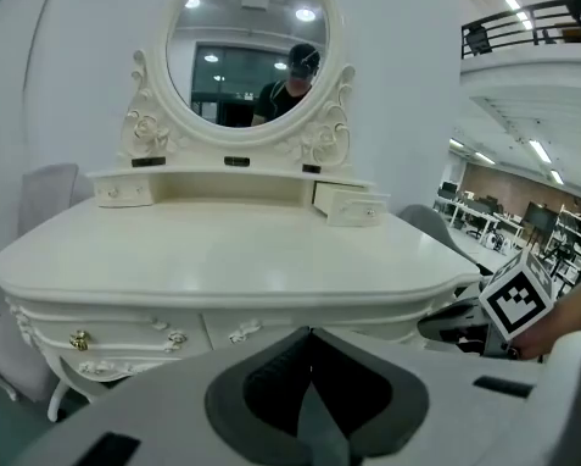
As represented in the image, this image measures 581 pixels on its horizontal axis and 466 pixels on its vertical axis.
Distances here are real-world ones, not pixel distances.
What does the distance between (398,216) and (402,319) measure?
21.48 inches

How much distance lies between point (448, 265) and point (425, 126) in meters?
0.578

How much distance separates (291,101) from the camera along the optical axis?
462 mm

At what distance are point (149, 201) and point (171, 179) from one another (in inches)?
3.25

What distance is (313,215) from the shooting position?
1.409ft

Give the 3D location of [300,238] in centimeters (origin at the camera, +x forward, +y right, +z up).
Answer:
(30.8, 1.6, -0.9)

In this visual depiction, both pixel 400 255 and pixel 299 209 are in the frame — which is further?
pixel 299 209

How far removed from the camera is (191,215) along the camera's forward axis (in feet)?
1.189

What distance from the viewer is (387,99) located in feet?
1.568

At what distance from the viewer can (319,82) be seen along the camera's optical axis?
419 mm

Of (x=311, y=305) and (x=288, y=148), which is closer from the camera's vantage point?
(x=311, y=305)

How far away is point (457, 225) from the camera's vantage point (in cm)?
427.9

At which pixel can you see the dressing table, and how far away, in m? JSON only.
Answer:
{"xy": [219, 261], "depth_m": 0.226}

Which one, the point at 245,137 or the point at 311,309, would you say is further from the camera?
the point at 245,137

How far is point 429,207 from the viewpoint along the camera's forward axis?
661 mm

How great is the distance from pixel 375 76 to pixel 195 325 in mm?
760

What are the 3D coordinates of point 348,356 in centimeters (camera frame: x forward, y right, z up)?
(6.8, 2.5, -5.4)

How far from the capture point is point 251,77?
42.9 cm
